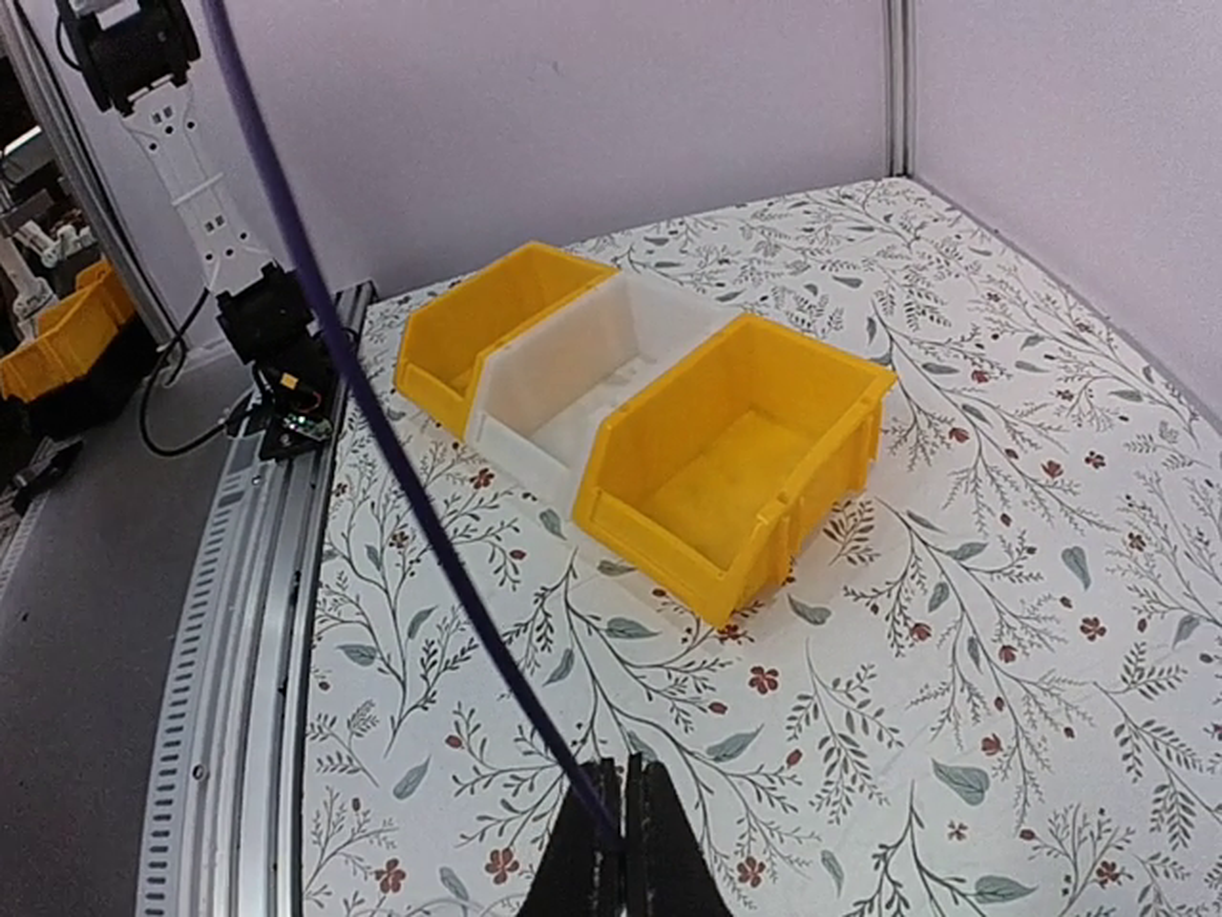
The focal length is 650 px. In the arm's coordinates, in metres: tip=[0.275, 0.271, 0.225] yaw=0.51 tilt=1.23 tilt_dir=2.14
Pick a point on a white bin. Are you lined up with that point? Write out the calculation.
White bin: at (554, 383)
Where the gripper would land if lowered straight down: (703, 904)
Error right in the image ~ -0.080 m
Error up in the image ~ 0.360 m
Image right, in the arm's axes = (cos(yaw), sin(yaw)) = (cos(0.51), sin(0.51)) = (0.873, 0.488)
Image up, in the arm's axes = (-sin(yaw), cos(yaw)) = (-0.488, 0.873)
Move = error right * image right + error up * image up = -0.080 * (0.873, 0.488) + 0.360 * (-0.488, 0.873) = (-0.246, 0.275) m
New position = tip + move = (0.275, 0.271) + (-0.246, 0.275) = (0.029, 0.546) m
Length of the move = sqrt((-0.246)**2 + 0.275**2) = 0.369 m
Lined up (within 0.02 m)? 0.369 >= 0.02, so no
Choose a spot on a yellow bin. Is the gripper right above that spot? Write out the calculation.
Yellow bin: at (715, 472)
Where the gripper would land if lowered straight down: (703, 904)
Error right in the image ~ 0.030 m
Error up in the image ~ 0.270 m
Image right, in the arm's axes = (cos(yaw), sin(yaw)) = (cos(0.51), sin(0.51)) = (0.873, 0.488)
Image up, in the arm's axes = (-sin(yaw), cos(yaw)) = (-0.488, 0.873)
Move = error right * image right + error up * image up = 0.030 * (0.873, 0.488) + 0.270 * (-0.488, 0.873) = (-0.106, 0.250) m
New position = tip + move = (0.275, 0.271) + (-0.106, 0.250) = (0.169, 0.521) m
Length of the move = sqrt((-0.106)**2 + 0.250**2) = 0.272 m
Lined up (within 0.02 m)? 0.272 >= 0.02, so no
